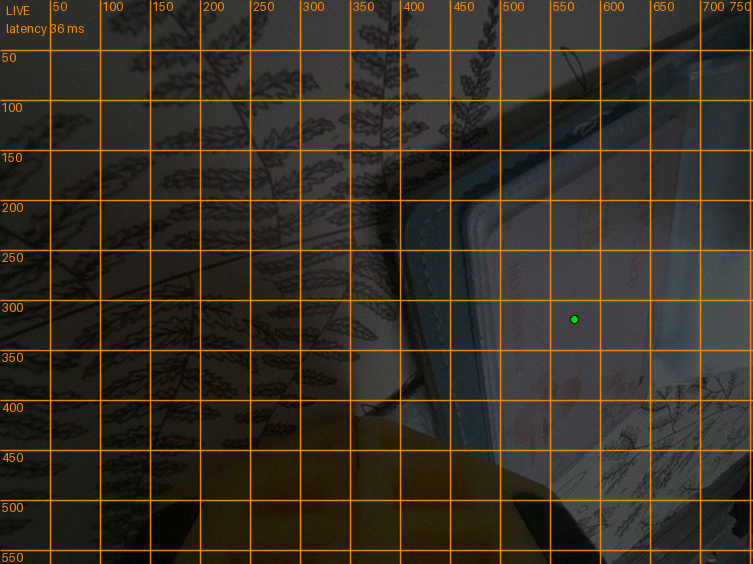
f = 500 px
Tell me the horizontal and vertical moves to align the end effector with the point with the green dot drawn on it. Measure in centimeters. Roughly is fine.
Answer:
right 5 centimetres; up 1 centimetre
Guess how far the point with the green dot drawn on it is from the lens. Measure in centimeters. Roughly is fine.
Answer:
~11 centimetres
